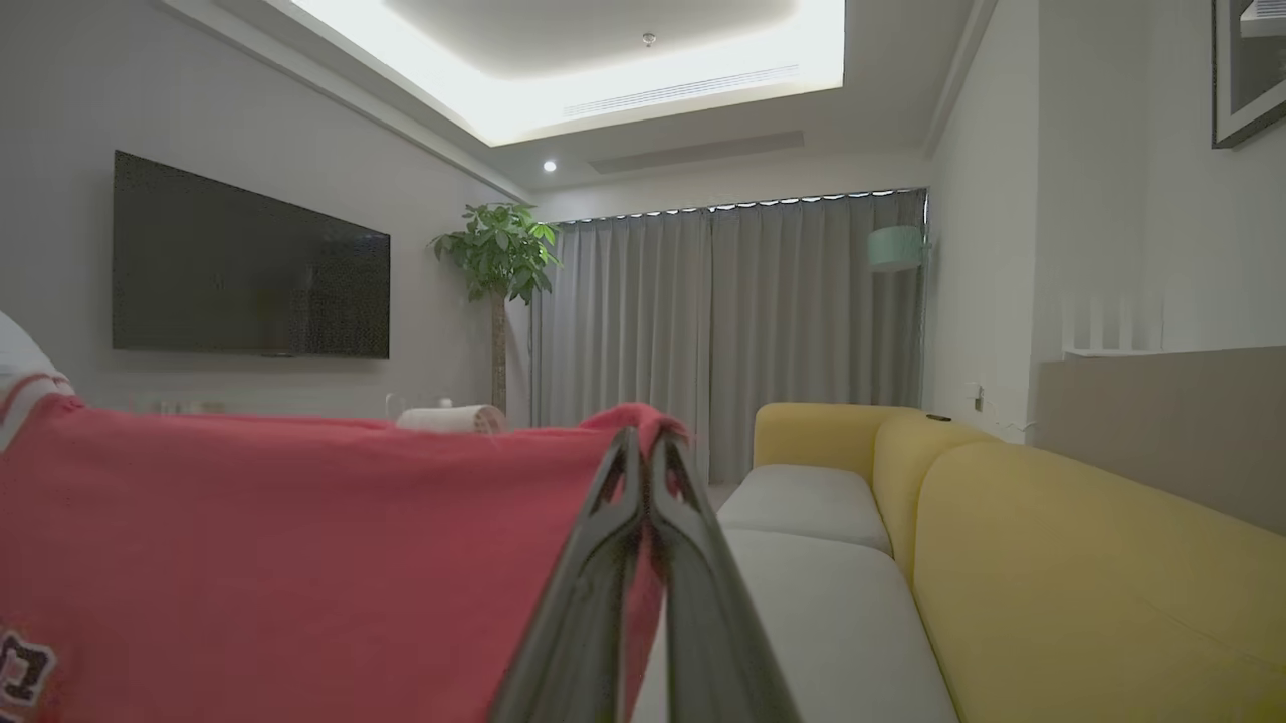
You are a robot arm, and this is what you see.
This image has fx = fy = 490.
The wall television — real length in meters?
Answer:
1.21 metres
how wide the wall television is in meters?
Answer:
0.72 metres
Can you estimate how far the wall television is from the yellow sofa in meters?
Answer:
2.83 metres
Of the yellow sofa and the wall television, which lies nearer to the camera?
Answer:
the yellow sofa
